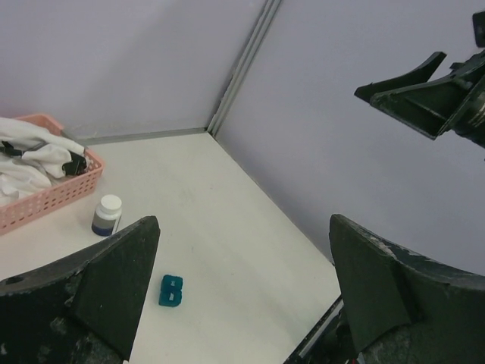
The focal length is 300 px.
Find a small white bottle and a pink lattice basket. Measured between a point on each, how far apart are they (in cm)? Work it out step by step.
Small white bottle: at (107, 218), depth ≈ 57.1 cm
Pink lattice basket: at (17, 214), depth ≈ 51.8 cm
Difference across the image ≈ 13.5 cm
Depth difference = 57.1 - 51.8 = 5.3 cm
Total distance = sqrt(difference across the image^2 + depth difference^2) = sqrt(13.5^2 + 5.3^2) = 14.5 cm
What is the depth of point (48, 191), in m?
0.542
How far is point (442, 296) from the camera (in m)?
0.063
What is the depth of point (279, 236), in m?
0.858
